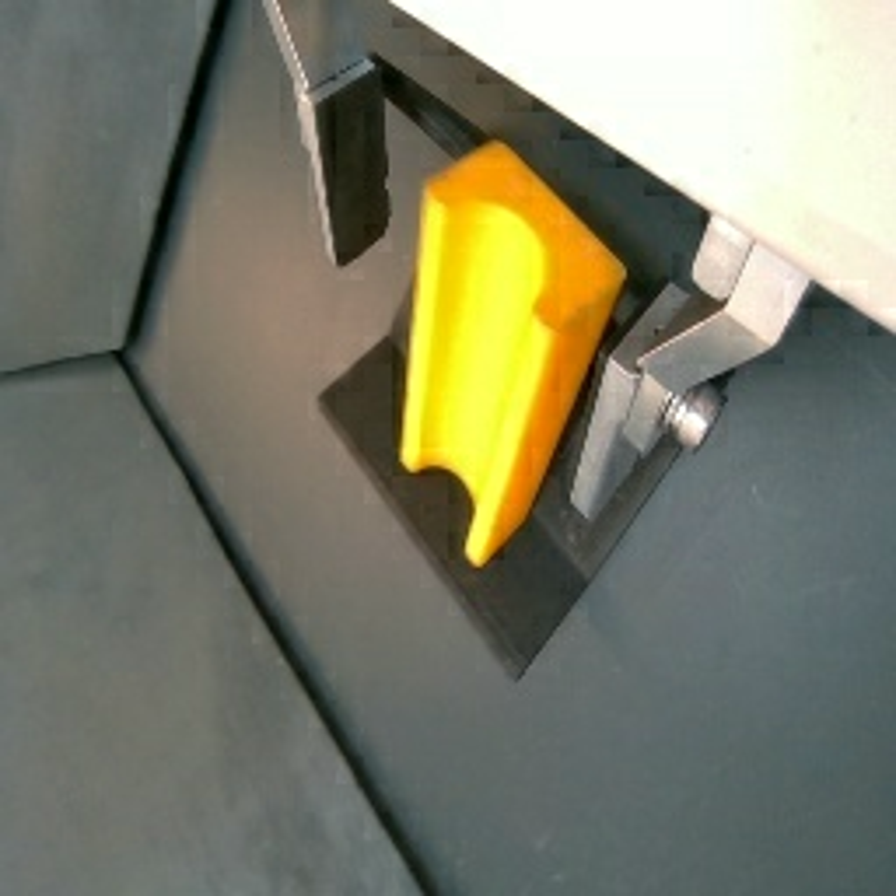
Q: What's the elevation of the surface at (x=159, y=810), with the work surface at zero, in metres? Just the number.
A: 0.067
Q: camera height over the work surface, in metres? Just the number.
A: 0.210
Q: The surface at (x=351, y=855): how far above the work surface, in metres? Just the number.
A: 0.024
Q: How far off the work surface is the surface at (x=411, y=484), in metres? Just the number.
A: 0.030
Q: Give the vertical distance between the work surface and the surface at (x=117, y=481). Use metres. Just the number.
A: 0.030
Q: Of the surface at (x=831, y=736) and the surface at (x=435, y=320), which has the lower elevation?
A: surface at (x=831, y=736)
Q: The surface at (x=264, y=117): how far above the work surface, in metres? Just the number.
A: 0.000
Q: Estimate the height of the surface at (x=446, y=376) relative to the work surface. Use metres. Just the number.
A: 0.050
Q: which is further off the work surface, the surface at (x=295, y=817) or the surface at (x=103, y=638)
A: surface at (x=103, y=638)
